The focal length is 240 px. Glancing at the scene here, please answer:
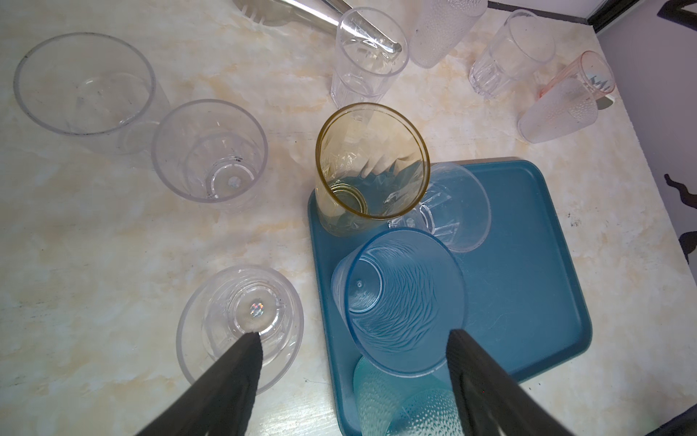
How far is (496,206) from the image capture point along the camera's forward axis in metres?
0.36

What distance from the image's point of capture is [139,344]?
22.3 cm

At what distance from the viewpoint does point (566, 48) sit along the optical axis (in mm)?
503

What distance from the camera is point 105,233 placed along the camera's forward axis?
0.23 meters

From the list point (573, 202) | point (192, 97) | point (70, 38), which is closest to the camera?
point (70, 38)

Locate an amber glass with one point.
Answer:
(371, 166)

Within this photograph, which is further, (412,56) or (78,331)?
(412,56)

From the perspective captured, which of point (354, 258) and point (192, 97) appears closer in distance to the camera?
point (354, 258)

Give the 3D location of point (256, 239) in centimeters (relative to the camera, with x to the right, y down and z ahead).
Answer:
(-10.5, 3.1, 26.9)

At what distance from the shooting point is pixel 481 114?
399 mm

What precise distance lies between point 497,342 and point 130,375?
39.7 centimetres

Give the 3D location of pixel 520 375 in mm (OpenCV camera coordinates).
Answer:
(213, 197, 308)

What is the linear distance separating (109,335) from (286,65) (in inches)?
13.08

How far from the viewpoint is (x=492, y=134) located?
395 millimetres

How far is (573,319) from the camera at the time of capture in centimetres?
35.3

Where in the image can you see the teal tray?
[528,263]

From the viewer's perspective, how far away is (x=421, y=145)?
0.588ft

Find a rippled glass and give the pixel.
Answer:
(403, 298)

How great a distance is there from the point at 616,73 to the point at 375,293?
30.24 inches

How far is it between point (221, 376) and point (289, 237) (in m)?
0.21
